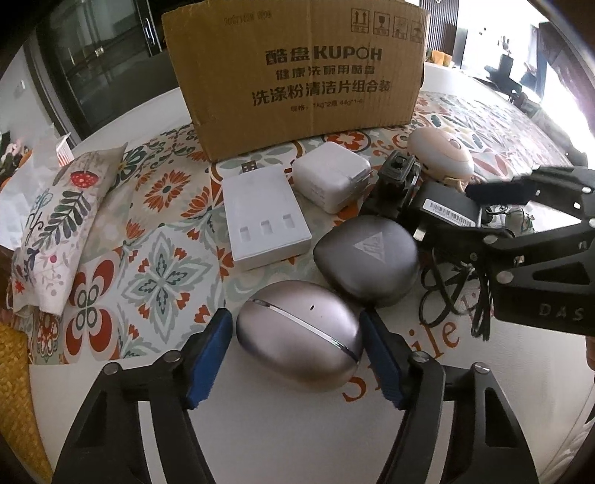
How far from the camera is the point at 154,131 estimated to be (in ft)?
0.873

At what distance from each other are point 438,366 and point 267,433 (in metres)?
0.091

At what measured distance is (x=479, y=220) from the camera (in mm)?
110

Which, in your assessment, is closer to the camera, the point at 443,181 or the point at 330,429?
the point at 330,429

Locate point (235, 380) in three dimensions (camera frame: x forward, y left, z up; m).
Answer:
(0.108, 0.032, -0.069)

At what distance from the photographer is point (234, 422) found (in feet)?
0.315

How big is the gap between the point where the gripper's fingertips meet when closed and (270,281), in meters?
0.024

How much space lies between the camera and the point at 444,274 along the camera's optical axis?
0.126 m

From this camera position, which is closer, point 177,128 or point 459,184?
point 459,184

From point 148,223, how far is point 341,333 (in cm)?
17.5

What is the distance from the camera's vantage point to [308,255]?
143 mm

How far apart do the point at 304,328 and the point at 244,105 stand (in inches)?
6.56

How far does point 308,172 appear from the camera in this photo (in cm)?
14.3

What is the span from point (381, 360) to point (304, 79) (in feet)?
0.642

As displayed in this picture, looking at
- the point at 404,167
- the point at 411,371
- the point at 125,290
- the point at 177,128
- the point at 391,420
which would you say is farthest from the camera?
the point at 177,128

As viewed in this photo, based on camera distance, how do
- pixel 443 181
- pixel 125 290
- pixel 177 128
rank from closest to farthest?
pixel 125 290, pixel 443 181, pixel 177 128

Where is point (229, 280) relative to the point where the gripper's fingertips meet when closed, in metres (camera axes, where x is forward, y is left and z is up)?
(0.007, 0.040, 0.018)

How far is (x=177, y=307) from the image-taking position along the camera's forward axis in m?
0.131

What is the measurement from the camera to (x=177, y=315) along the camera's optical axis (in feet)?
0.419

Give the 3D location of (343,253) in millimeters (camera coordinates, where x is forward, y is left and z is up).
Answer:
(113, -24, 0)

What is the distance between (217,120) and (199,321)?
152mm

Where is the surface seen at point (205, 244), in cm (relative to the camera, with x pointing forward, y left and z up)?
(15.2, 6.3, 0.6)

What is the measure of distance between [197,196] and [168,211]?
29 millimetres

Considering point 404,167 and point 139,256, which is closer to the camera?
point 404,167

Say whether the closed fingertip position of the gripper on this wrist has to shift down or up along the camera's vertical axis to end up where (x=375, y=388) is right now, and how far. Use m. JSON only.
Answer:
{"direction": "down", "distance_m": 0.037}

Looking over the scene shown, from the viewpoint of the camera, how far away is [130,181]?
0.206 meters

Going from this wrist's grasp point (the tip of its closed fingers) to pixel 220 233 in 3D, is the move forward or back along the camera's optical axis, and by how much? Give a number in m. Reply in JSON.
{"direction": "forward", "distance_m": 0.026}
